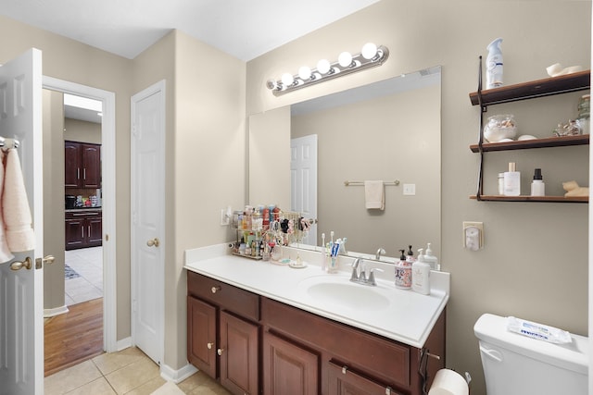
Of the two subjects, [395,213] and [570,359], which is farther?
[395,213]

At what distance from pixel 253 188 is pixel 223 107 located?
67 cm

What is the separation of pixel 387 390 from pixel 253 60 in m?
2.31

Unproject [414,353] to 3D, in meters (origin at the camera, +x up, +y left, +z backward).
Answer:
(-0.55, -0.41, -1.00)

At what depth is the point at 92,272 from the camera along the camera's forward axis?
4391 mm

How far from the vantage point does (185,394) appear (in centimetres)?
182

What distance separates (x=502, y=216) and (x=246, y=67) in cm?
208

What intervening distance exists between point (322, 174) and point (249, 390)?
134cm

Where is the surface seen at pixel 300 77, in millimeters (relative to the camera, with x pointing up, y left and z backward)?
(809, -28, -1920)

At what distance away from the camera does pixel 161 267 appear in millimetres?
2027

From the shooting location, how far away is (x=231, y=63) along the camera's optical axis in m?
2.25

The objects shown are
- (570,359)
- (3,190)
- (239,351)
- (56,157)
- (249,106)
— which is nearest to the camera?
(570,359)

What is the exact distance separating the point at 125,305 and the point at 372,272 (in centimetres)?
204

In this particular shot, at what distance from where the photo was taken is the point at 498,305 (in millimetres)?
1308

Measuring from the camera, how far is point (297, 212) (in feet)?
6.77

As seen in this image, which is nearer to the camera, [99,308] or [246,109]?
[246,109]

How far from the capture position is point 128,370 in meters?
2.06

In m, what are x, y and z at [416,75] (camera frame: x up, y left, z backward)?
(0.65, -0.64, -1.52)

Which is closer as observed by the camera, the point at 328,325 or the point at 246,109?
the point at 328,325

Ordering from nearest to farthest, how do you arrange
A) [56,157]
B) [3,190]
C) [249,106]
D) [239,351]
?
[3,190], [239,351], [249,106], [56,157]

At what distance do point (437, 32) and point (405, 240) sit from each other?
109 cm

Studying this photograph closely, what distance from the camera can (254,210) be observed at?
2178 mm

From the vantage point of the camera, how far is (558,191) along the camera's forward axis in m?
1.17
